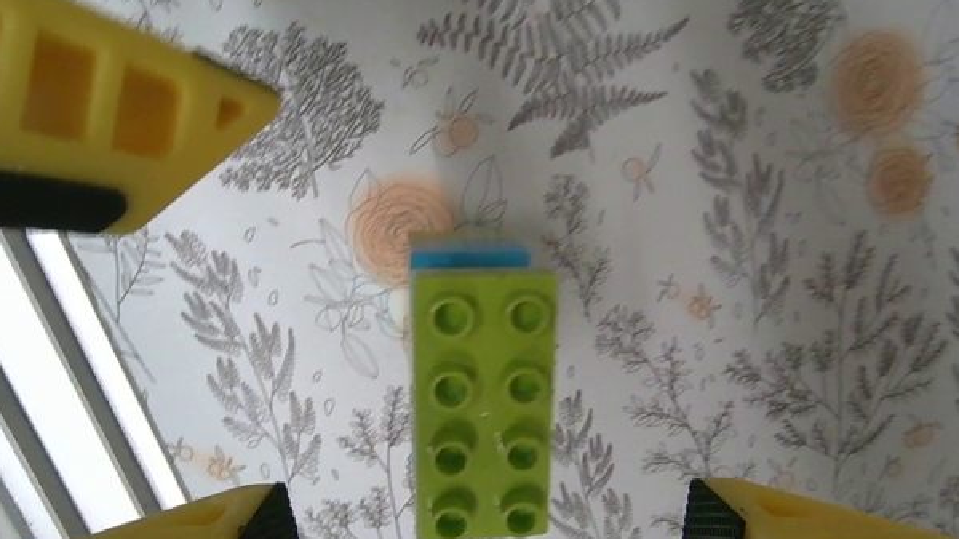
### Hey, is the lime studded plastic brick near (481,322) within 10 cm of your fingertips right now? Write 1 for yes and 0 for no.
1

